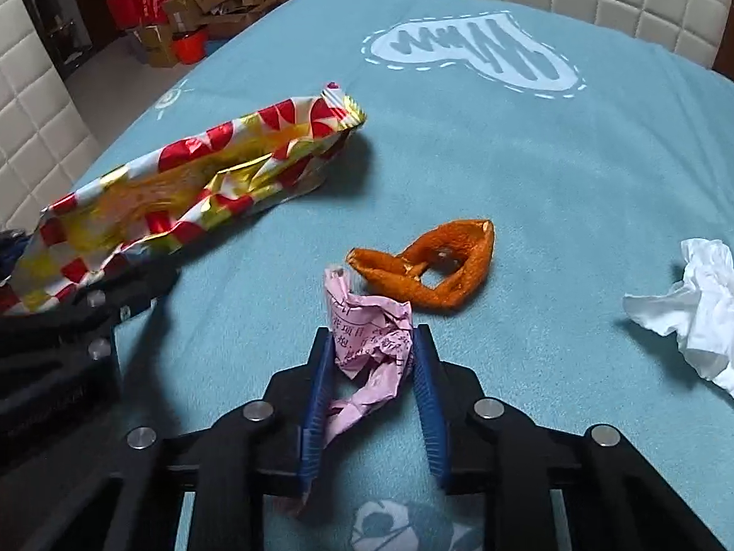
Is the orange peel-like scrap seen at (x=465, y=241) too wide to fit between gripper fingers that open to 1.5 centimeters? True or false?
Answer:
true
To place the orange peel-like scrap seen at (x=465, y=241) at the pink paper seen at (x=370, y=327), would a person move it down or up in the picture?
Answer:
down
